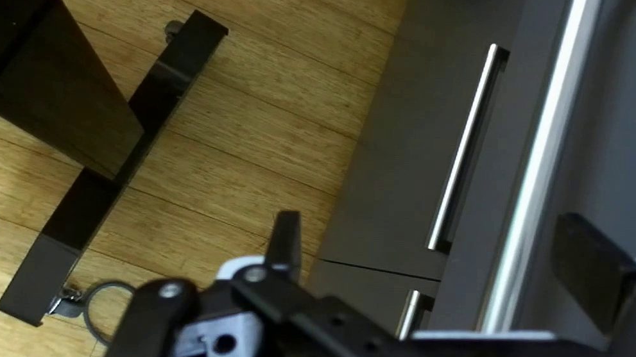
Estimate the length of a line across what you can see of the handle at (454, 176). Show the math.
Physical size ≈ 17.1 cm
Edges: (429, 248), (500, 46)
Apparent size = √((500 - 429)² + (248 - 46)²) = 214 px
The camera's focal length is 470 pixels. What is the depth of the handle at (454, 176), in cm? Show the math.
Depth = focal length × physical size / apparent size = 470 × 17.1 / 214 = 37.6 cm
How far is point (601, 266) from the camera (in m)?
0.131
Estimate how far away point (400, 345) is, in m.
0.084
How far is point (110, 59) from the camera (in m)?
0.965
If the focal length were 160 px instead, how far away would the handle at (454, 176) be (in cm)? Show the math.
Depth = focal length × physical size / apparent size = 160 × 17.1 / 214 = 12.8 cm
